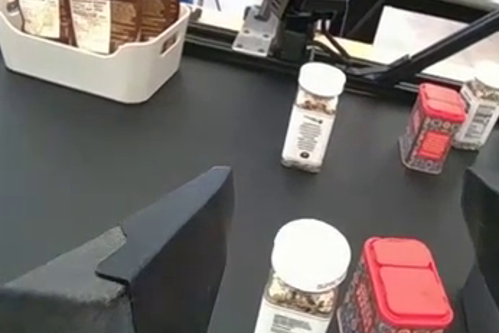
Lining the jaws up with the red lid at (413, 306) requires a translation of 6 centimetres to the right and 15 centimetres down.
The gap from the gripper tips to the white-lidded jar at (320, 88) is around 34 centimetres.
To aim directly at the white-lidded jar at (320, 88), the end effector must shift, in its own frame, down.
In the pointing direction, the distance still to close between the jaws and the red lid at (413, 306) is 13 centimetres.
